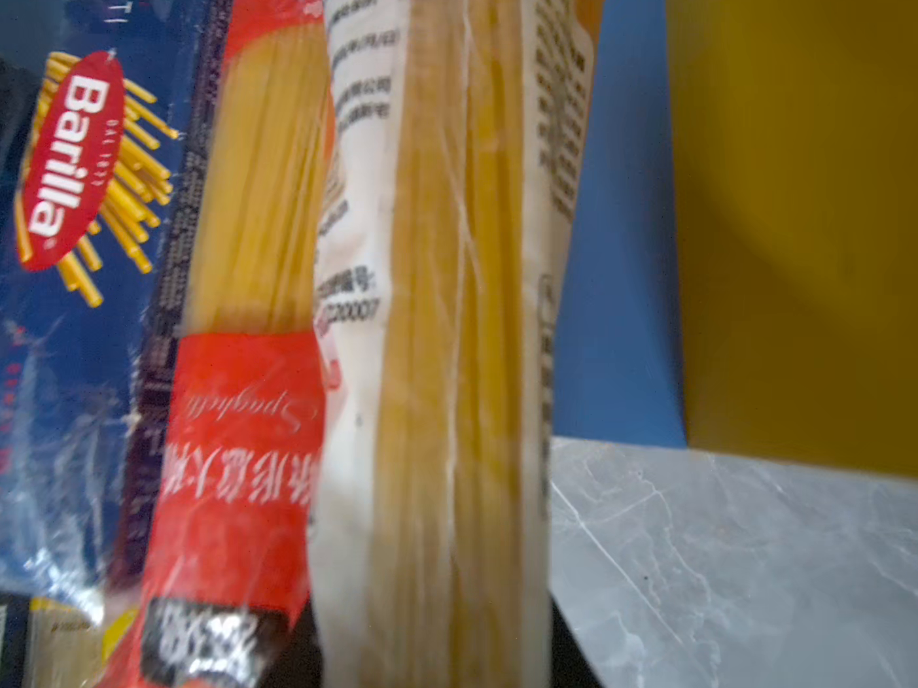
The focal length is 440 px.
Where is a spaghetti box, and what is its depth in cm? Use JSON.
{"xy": [48, 488], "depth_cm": 12.5}
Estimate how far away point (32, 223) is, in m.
0.146
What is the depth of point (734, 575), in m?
0.251
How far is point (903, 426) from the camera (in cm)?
6.9
